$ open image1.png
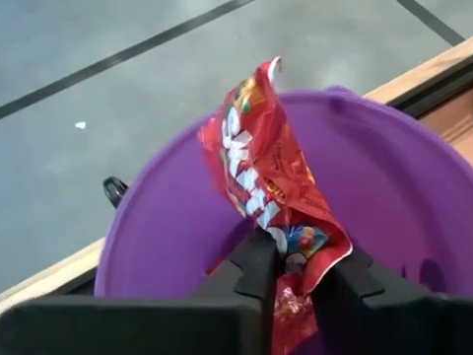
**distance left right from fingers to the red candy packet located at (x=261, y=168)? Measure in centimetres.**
1.1 centimeters to the left

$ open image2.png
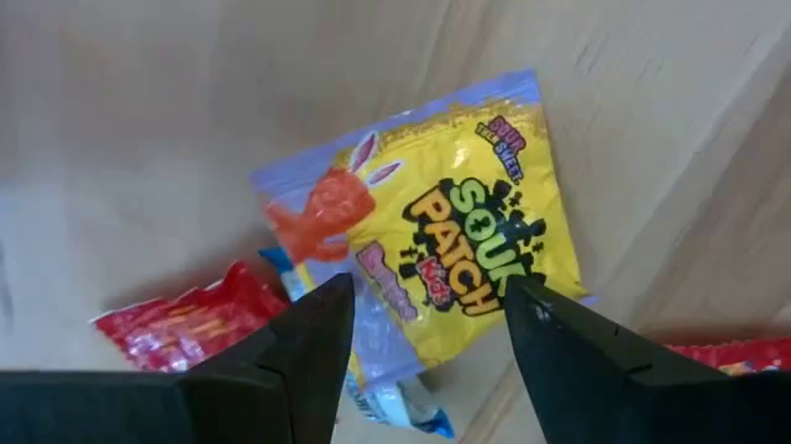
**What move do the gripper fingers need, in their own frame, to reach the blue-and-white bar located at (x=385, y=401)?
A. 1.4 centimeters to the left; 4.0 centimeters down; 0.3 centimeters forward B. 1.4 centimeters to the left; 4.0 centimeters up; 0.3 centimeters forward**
A. 1.4 centimeters to the left; 4.0 centimeters down; 0.3 centimeters forward

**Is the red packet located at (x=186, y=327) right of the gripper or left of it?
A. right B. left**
B. left

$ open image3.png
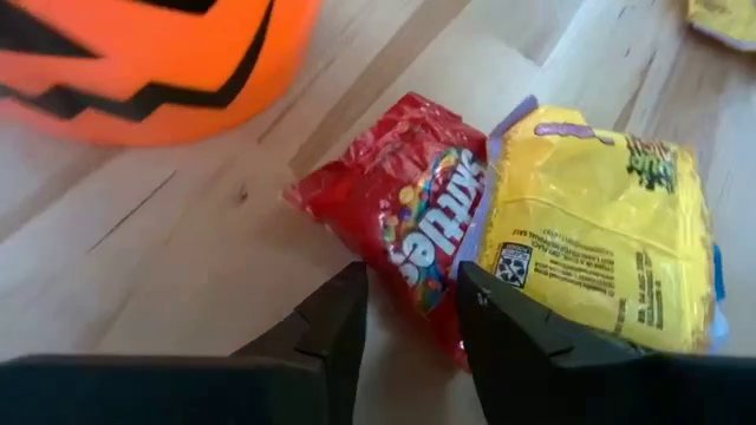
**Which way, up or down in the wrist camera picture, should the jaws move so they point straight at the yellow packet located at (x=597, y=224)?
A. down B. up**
B. up

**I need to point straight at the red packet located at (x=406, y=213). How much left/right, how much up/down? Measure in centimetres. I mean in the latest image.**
0.3 centimeters to the left; 1.9 centimeters up

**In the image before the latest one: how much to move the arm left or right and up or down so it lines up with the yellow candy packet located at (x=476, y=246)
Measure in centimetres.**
1.1 centimeters to the right; 1.3 centimeters up

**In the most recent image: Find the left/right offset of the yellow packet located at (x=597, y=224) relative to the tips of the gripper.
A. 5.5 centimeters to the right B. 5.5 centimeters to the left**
A. 5.5 centimeters to the right

